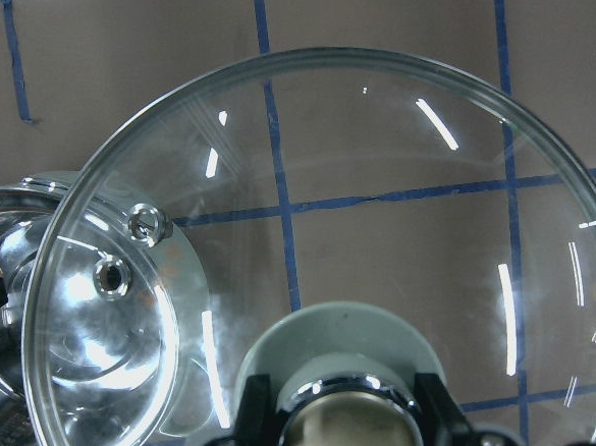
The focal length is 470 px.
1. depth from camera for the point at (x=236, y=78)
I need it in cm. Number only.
18.0
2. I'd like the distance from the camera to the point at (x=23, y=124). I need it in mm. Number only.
469
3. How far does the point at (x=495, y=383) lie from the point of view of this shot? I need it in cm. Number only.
49.8
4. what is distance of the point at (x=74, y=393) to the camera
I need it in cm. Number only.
35.4
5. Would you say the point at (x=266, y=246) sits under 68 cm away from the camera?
Yes
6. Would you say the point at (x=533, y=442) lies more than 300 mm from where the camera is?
Yes
